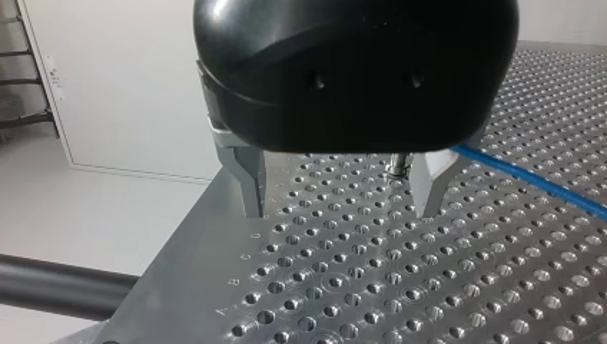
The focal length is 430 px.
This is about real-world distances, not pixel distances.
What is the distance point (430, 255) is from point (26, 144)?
77.76 inches

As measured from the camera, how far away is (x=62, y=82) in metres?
1.46

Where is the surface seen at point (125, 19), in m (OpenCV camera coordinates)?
(-0.543, -0.492, 1.294)

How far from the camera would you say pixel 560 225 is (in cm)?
28.1

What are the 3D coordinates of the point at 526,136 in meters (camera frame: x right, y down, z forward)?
(0.197, -0.044, 0.395)

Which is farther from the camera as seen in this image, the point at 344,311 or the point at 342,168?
the point at 342,168

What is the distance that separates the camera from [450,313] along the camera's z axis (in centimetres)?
21.6

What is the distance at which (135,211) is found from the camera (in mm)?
1411

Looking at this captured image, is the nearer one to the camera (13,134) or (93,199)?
(93,199)

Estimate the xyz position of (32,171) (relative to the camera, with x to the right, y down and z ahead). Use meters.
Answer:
(-1.019, -0.053, 1.610)

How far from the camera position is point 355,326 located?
20.8cm

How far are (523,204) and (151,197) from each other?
1.36 metres

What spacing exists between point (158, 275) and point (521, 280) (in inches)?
7.73

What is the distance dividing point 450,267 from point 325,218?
81mm

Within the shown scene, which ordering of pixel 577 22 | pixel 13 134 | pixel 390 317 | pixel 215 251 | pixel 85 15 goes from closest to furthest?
pixel 390 317
pixel 215 251
pixel 577 22
pixel 85 15
pixel 13 134

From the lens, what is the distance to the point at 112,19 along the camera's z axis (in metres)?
1.30

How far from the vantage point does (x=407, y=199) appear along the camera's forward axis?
0.990 ft

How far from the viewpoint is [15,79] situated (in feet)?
5.59

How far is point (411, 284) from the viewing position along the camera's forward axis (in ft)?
0.76

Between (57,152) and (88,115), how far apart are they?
0.33 m

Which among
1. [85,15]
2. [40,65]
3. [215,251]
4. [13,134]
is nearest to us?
[215,251]

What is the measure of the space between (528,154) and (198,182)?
1.33 m
